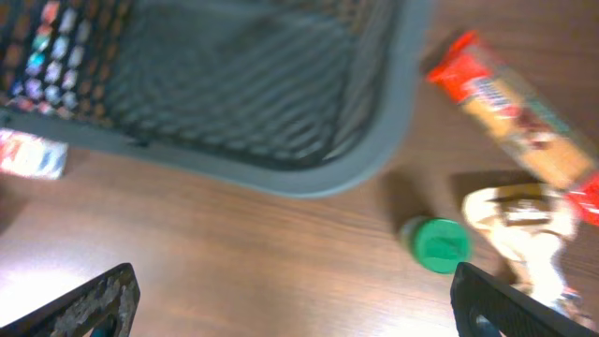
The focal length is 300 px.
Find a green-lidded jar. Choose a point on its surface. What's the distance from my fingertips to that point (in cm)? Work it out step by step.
Where the fingertips would meet: at (296, 279), depth ~ 9.5 cm
Green-lidded jar: at (440, 245), depth ~ 36.1 cm
Forward = object depth - fingertip depth = 36.1 - 9.5 = 26.6 cm
Right of the fingertips ~ 17.2 cm
Down from the fingertips ~ 5.8 cm
Total distance = sqrt(forward**2 + right**2 + down**2) = sqrt(26.6**2 + 17.2**2 + 5.8**2) = 32.2 cm
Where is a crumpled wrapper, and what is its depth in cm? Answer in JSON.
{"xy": [524, 225], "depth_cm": 40.4}
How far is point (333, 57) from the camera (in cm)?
45.1
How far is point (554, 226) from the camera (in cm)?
39.8
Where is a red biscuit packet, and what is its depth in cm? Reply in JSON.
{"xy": [510, 104], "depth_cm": 41.7}
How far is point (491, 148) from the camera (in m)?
0.448
